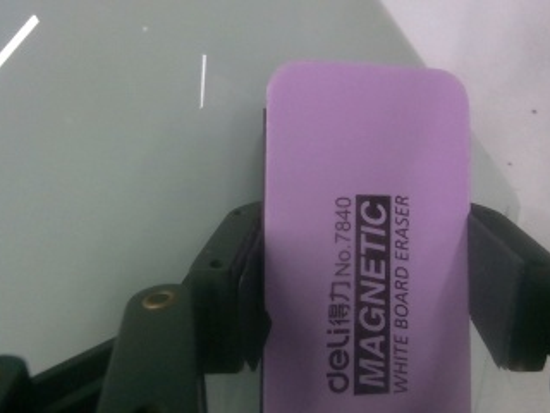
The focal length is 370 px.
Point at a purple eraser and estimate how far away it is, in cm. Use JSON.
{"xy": [366, 197], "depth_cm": 8.0}
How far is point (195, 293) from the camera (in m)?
0.07
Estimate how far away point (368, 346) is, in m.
0.08
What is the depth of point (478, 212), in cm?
8.3
